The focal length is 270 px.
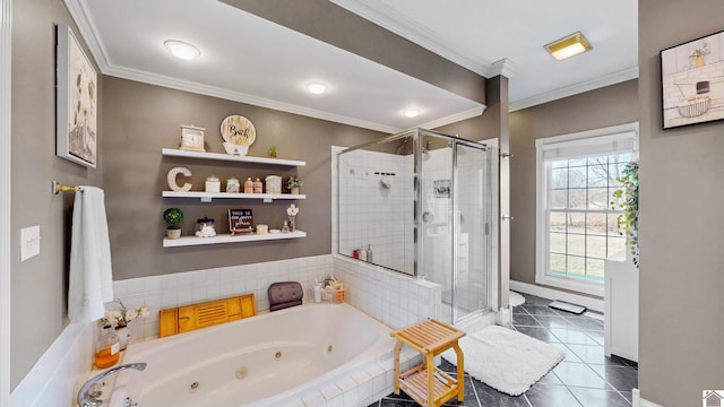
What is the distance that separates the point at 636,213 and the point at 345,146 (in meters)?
2.61

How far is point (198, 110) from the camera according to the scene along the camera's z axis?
2.36 metres

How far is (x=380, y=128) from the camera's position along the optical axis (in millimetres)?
3518

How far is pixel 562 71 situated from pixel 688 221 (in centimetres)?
217

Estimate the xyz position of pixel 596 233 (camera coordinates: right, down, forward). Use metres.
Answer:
(2.82, 0.36, 3.29)

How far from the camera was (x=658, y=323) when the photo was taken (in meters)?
1.44

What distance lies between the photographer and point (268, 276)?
2691mm

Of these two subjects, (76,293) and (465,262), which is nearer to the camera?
(76,293)

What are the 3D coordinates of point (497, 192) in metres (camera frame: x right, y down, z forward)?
(1.40, -0.11, 2.83)

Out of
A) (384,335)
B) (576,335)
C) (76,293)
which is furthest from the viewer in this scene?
(576,335)

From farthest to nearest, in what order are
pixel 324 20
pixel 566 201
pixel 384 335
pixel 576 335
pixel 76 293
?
pixel 566 201, pixel 576 335, pixel 384 335, pixel 324 20, pixel 76 293

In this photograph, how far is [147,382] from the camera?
72.7 inches

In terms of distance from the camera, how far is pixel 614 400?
1744 millimetres

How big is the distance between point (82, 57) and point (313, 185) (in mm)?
1908

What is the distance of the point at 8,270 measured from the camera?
81 centimetres

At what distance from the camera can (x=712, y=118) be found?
128 centimetres

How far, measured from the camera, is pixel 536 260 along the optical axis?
3.60 metres

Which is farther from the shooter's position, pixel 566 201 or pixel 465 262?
pixel 566 201

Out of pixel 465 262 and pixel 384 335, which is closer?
pixel 384 335

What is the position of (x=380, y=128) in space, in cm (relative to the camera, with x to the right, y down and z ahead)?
(24, -97, 352)

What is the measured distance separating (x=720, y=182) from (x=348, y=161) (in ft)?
8.78

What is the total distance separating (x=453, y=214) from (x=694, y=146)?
169 centimetres

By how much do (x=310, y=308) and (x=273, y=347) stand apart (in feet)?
1.50
